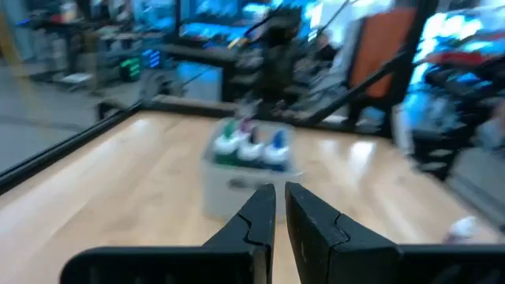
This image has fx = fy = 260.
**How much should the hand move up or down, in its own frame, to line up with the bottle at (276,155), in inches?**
down: 3

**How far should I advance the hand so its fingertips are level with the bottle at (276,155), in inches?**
9

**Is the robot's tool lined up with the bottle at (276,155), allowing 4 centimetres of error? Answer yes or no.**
no

